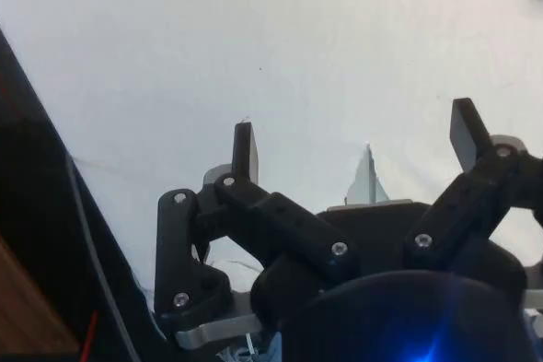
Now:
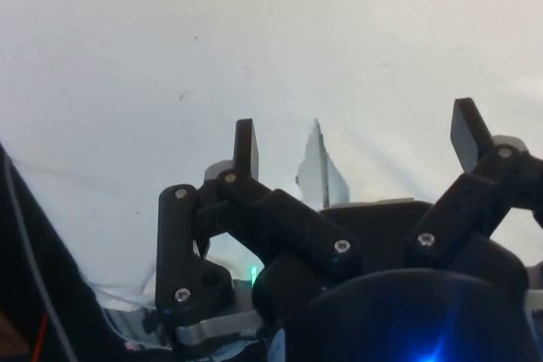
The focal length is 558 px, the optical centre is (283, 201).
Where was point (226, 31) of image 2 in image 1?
[289, 65]
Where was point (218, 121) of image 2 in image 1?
[274, 145]
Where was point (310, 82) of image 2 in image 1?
[364, 111]
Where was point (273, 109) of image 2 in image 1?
[327, 135]
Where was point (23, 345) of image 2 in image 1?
[74, 344]
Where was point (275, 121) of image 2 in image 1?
[328, 146]
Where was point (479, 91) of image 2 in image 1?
[528, 123]
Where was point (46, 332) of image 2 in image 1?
[95, 333]
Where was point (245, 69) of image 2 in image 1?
[303, 99]
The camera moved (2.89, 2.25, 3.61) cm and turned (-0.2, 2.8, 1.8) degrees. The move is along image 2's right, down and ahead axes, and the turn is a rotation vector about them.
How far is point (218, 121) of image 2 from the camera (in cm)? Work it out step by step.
Same point in image 1: (274, 145)
Lens distortion: small
With the camera's turn undone = (274, 145) rotated by (0.2, -2.8, -1.8) degrees = (245, 144)
Shift in x = 245 − 218 = 27 px
Pixels from centre = 245 − 283 = -38 px
Depth = (focal length × move right − pixels from centre × move ahead) / shift = (558 × 2.89 − (-38) × 3.61) / 27 = (1612.62 − (-137.18)) / 27 = 1749.8 / 27 = 64.8 cm
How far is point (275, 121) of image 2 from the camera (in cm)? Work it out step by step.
Same point in image 1: (328, 146)
Lens distortion: small
With the camera's turn undone = (328, 146) rotated by (0.2, -2.8, -1.8) degrees = (299, 143)
Shift in x = 299 − 275 = 24 px
Pixels from centre = 299 − 283 = 16 px
Depth = (focal length × move right − pixels from centre × move ahead) / shift = (558 × 2.89 − 16 × 3.61) / 24 = (1612.62 − 57.76) / 24 = 1554.86 / 24 = 64.8 cm
